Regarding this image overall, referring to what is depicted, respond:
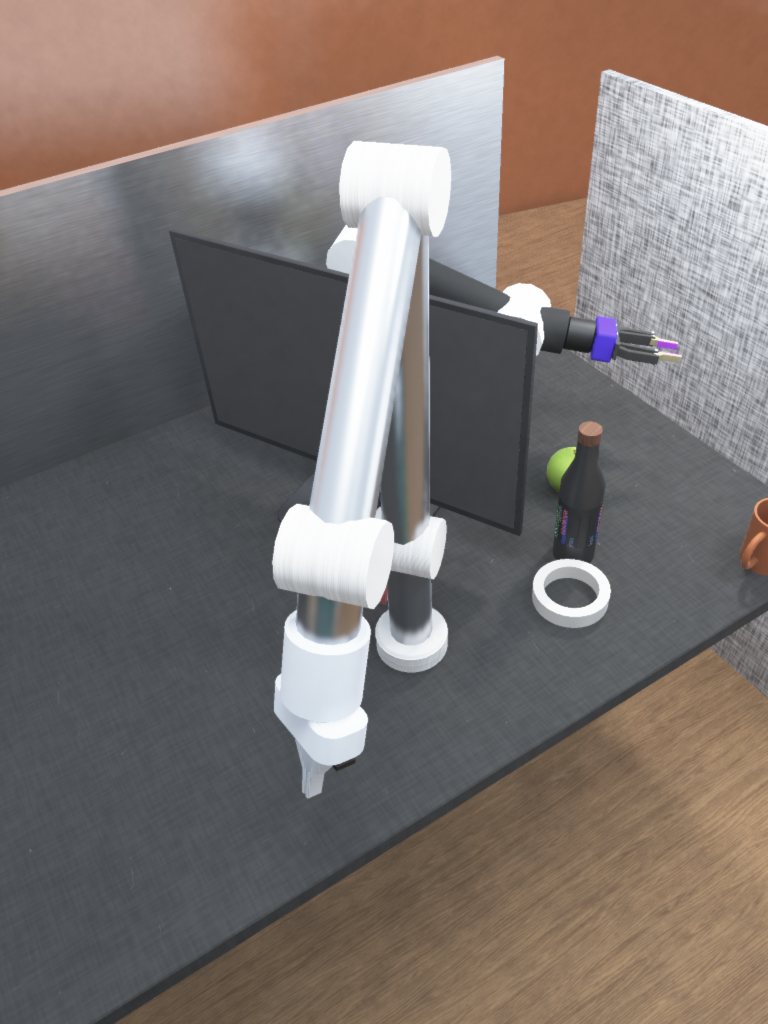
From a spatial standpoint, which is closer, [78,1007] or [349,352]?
[349,352]

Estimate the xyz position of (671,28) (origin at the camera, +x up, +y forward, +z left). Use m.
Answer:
(1.926, 3.456, -1.145)

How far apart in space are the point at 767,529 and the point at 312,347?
662mm

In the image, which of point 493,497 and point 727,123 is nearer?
point 493,497

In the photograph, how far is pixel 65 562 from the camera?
1316 millimetres

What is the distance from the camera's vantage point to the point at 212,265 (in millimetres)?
1181

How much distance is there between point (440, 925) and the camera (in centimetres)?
165.4

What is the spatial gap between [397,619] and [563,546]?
28.8 centimetres

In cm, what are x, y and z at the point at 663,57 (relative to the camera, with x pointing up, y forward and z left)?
(184.7, 352.6, -113.6)

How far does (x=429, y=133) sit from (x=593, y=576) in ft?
2.708

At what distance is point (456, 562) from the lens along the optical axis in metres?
1.271

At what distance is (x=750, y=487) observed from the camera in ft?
4.430

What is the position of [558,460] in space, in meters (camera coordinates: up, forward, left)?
(0.079, 1.324, -0.266)

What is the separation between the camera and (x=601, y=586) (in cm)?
119.2

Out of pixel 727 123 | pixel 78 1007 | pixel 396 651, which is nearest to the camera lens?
pixel 78 1007

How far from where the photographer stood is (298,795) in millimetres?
1020

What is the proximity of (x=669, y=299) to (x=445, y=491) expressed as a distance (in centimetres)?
80.7

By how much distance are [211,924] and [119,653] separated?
403 millimetres

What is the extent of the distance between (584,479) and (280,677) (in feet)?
1.762

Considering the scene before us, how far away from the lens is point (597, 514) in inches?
46.77

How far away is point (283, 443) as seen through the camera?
135.1cm

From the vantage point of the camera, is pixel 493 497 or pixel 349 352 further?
pixel 493 497

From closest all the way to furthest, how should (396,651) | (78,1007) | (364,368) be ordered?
(364,368) < (78,1007) < (396,651)
